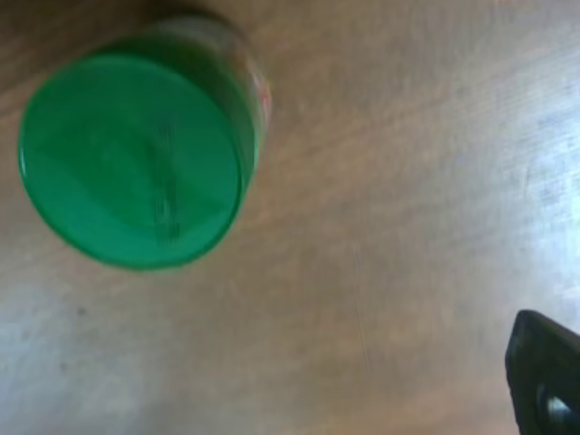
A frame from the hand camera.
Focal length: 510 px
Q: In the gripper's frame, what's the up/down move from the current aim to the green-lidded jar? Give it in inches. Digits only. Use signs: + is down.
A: -0.9
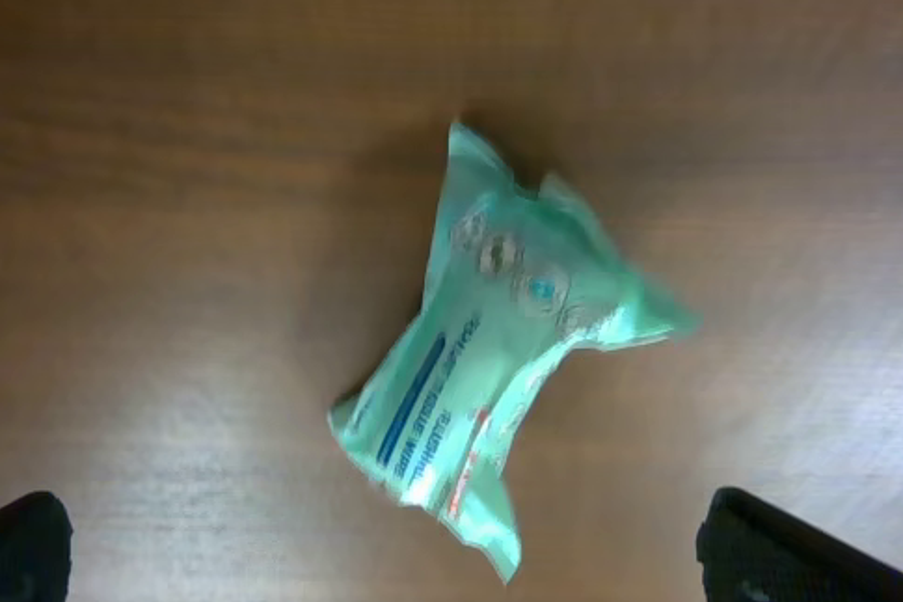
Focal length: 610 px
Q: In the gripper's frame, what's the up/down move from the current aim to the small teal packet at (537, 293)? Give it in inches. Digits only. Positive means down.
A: -0.3
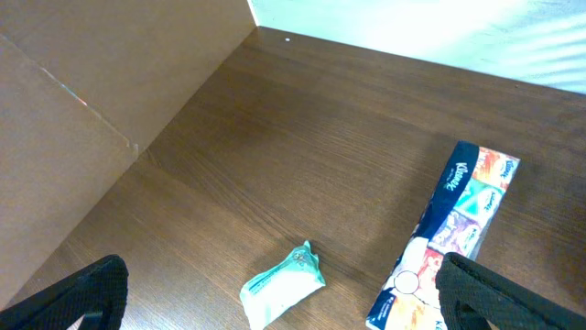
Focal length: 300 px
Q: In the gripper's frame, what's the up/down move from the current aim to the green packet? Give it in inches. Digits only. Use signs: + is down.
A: 8.9
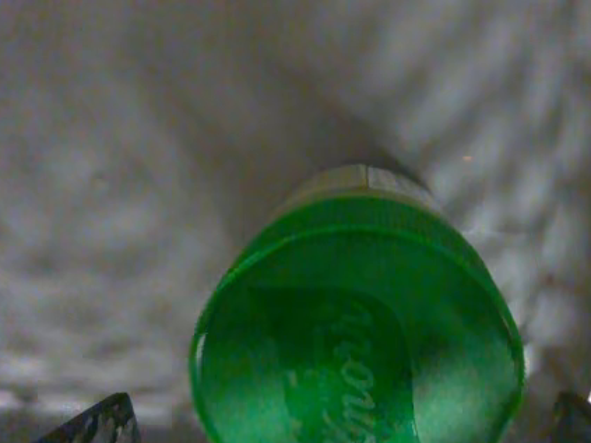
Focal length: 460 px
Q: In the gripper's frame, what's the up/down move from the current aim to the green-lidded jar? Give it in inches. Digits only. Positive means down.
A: -0.6
